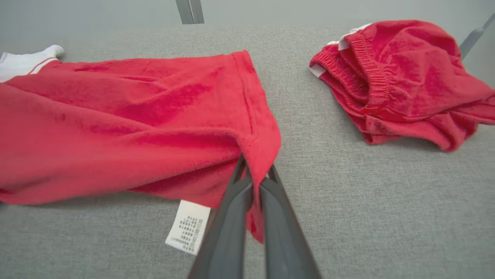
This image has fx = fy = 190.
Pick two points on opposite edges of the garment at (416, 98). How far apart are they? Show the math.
Physical size ≈ 15.3 cm
Endpoints: (361, 27), (456, 149)
Size in pixels = √((456 − 361)² + (149 − 27)²) = 155 px
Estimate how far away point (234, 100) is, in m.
0.193
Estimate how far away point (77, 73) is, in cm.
22.2
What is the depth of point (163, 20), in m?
0.622
